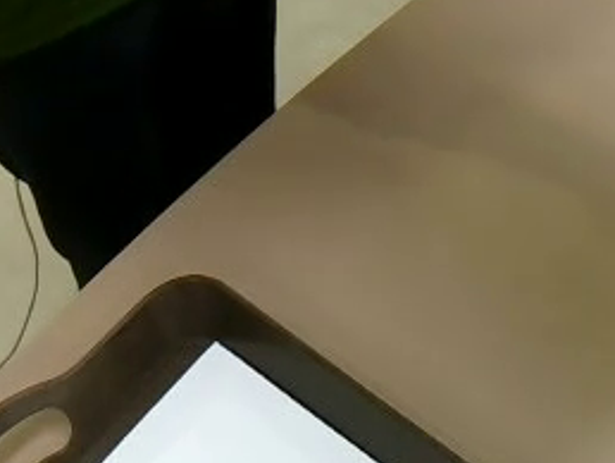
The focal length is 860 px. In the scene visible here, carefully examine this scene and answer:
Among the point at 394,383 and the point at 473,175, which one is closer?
the point at 394,383

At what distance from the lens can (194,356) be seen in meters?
0.44

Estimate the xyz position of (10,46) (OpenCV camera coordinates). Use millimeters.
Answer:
(-213, -134, 586)

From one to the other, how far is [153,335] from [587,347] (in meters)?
0.23

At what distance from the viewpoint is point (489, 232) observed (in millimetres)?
485

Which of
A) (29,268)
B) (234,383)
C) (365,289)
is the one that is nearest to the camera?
(234,383)

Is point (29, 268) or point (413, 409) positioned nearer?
point (413, 409)

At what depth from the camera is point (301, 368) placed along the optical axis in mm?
427

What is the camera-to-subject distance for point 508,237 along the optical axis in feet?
1.59

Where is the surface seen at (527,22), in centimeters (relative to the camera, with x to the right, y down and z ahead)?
(14.9, -14.9, 58.1)

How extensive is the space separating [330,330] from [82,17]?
300 millimetres

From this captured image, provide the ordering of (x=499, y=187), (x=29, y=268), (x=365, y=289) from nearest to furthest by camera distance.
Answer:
(x=365, y=289) < (x=499, y=187) < (x=29, y=268)

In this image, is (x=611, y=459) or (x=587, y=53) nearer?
(x=611, y=459)

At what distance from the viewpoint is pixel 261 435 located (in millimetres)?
418

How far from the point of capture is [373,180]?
1.668 ft

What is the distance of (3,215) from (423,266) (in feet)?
4.22

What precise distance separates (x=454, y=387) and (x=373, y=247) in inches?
3.72

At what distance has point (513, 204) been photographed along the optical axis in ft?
1.63

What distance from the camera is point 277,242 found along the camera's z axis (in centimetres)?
48.7

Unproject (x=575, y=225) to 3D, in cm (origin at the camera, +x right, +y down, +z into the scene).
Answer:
(15.5, -0.5, 48.6)

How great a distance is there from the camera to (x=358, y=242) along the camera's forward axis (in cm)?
48.4

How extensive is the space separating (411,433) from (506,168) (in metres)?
0.19

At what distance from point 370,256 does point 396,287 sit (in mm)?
24
